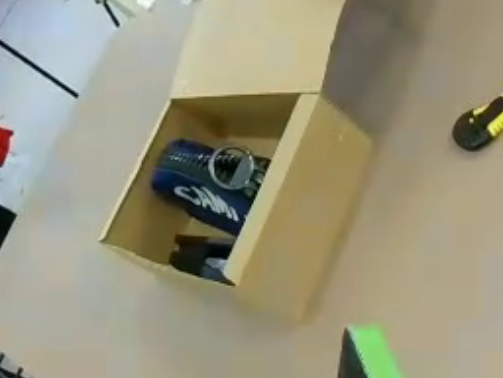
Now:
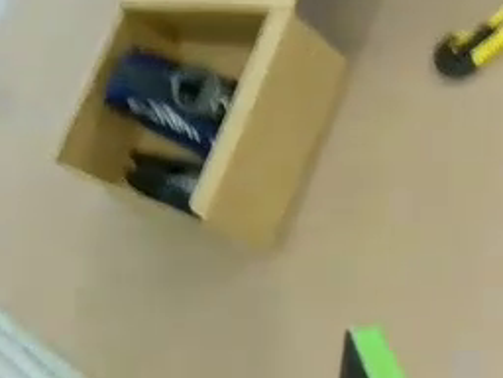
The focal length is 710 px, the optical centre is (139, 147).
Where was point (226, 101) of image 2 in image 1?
[261, 179]
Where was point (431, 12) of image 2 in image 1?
[451, 93]
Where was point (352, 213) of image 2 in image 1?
[378, 282]
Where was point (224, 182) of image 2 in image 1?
[256, 250]
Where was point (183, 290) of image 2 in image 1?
[220, 363]
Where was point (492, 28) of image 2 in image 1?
out of view
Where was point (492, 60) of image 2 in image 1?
out of view
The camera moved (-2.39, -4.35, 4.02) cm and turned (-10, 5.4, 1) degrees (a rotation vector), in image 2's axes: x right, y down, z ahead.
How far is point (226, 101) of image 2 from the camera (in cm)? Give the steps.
Match in image 1: (261, 179)
Lens distortion: small
Without the rotation = (261, 179) rotated by (10, -5.4, -1) degrees = (193, 53)
Disparity in y = 53 − 101 = -48 px
Pixels from centre = 53 − 147 = -94 px
Depth = (focal length × move down − pixels from centre × move ahead) ÷ disparity = (710 × (-4.35) − (-94) × 4.02) ÷ (-48) = (-3088.5 − (-377.88)) ÷ (-48) = -2710.62 ÷ (-48) = 56.5 cm
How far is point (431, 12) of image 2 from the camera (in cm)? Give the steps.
Match in image 1: (451, 93)
Lens distortion: too large to triangulate
Depth ≈ 54.5 cm
